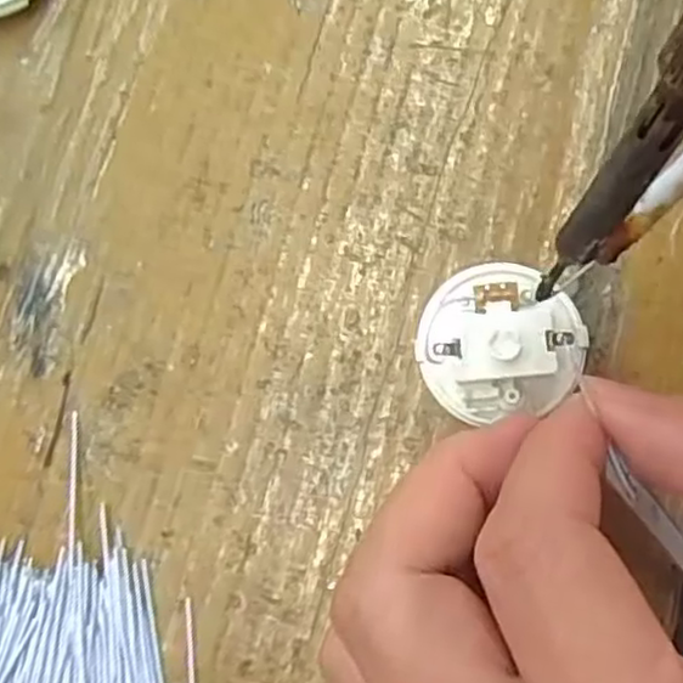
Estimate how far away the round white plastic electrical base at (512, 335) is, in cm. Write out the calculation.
Opposite edges: (413, 344), (589, 344)
True size ~ 4.0 cm
Size in the image = 589 - 413 = 176 px
Focal length ~ 810 px
Distance from the camera = focal length * true size / size in the image = 810 * 4.0 / 176 = 18.4 cm
